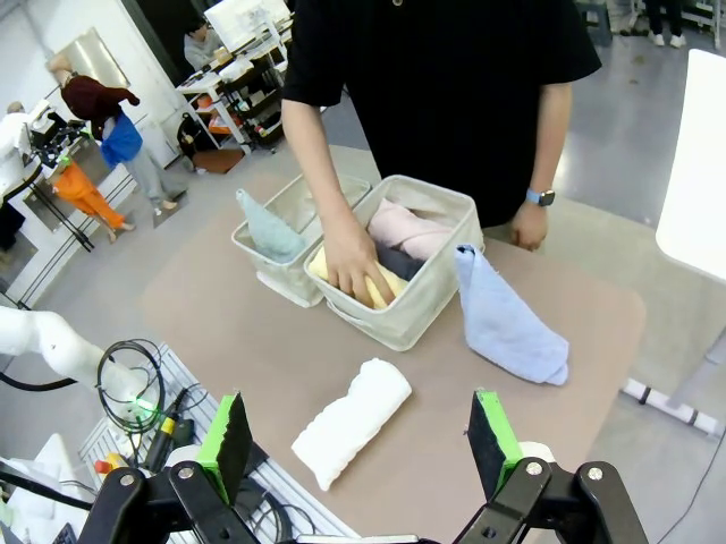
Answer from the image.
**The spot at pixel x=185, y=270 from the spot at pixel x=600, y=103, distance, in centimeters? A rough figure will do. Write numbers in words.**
two hundred seventy-four centimetres

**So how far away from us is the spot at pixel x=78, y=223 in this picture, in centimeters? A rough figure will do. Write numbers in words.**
three hundred thirty-eight centimetres

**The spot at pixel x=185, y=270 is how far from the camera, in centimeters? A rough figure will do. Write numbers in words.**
one hundred twelve centimetres

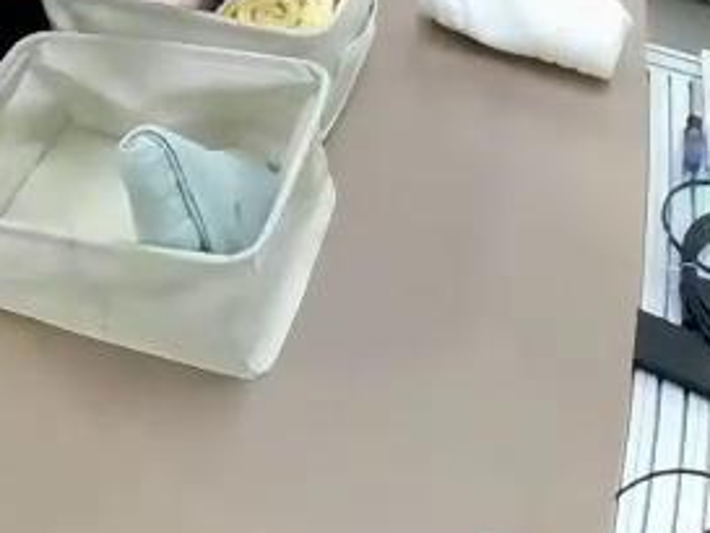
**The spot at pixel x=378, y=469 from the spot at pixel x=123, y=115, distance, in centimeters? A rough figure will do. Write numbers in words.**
thirty-eight centimetres

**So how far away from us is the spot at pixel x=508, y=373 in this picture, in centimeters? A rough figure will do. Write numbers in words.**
seventy-three centimetres

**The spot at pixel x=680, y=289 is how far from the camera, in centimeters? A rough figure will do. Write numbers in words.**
ninety-seven centimetres

